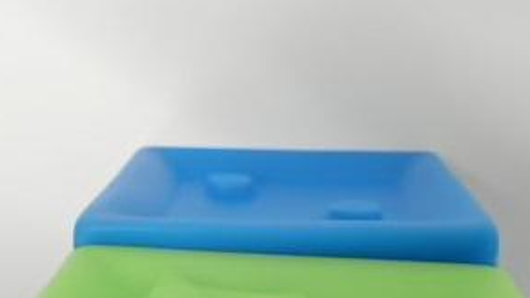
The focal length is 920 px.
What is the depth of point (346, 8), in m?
0.157
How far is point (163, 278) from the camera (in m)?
0.098
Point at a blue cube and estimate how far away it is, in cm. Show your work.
Position in the image: (343, 204)
Endpoints: (102, 192), (481, 209)
Size in pixels = √((481 − 102)² + (209 − 192)²) = 379 px
Actual size ≈ 5.2 cm
Distance = focal length × actual size ÷ size in pixels = 920 × 5.2 ÷ 379 = 12.6 cm
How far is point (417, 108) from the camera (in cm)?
16.2
